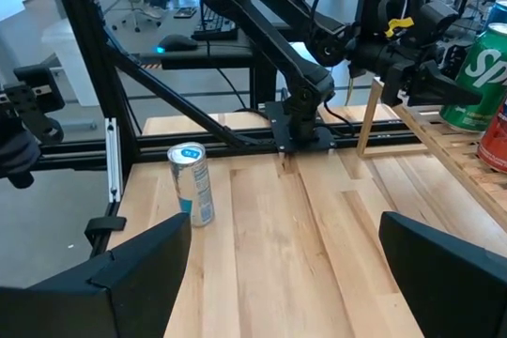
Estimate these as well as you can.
(1) The green sprite can at <505, 47>: lateral and vertical shift needed to align the TCP?
Options: 25.7 cm left, 6.6 cm up | 25.7 cm left, 6.6 cm down | 25.7 cm right, 6.6 cm down | 25.7 cm right, 6.6 cm up
Solution: 25.7 cm right, 6.6 cm up
(2) How far past the fingertips, in the pointing direction, is the green sprite can at <505, 47>?
Options: 17.9 cm | 38.0 cm | 26.1 cm
Solution: 26.1 cm
